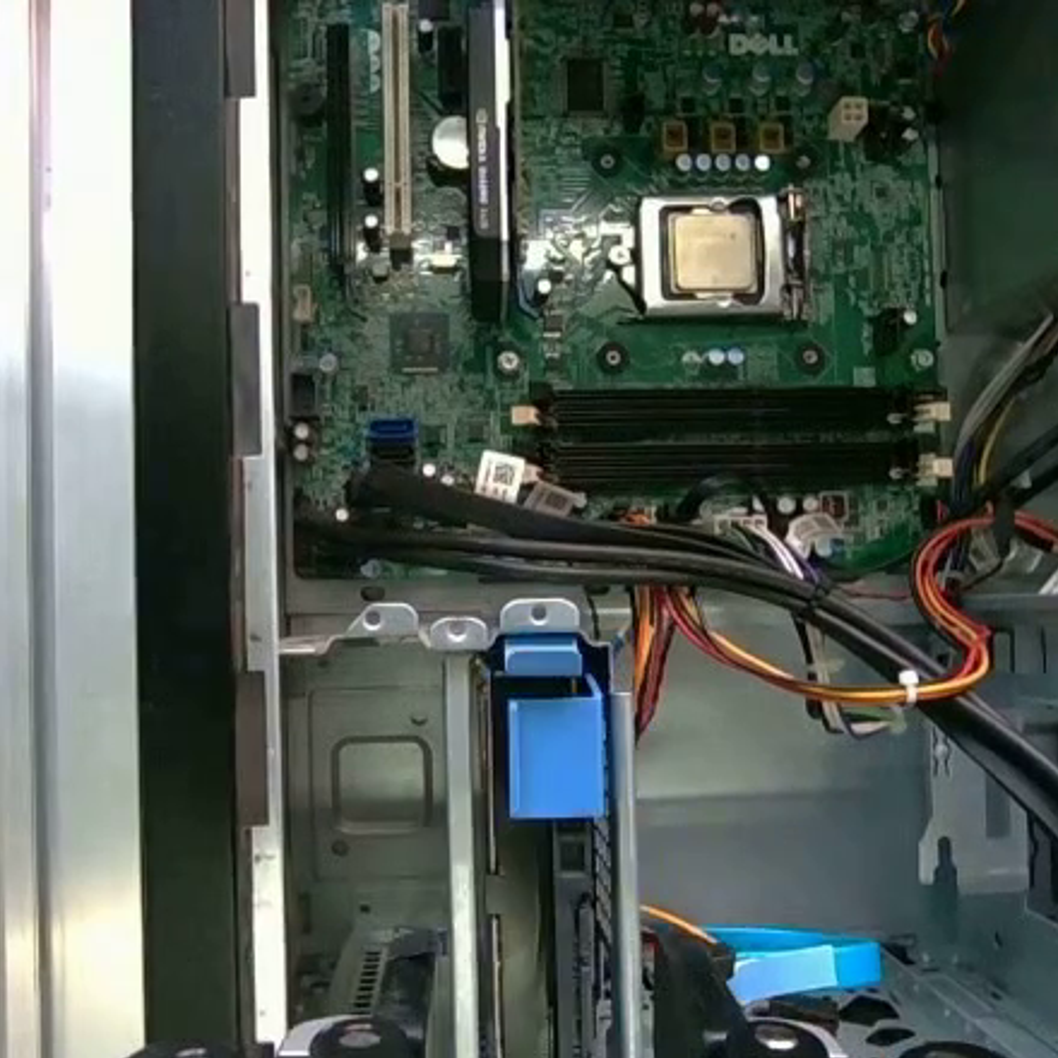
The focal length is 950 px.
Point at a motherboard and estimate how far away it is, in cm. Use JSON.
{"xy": [609, 241], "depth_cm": 35.7}
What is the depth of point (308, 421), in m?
0.35
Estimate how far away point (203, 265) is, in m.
0.19
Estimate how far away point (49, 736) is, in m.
0.36
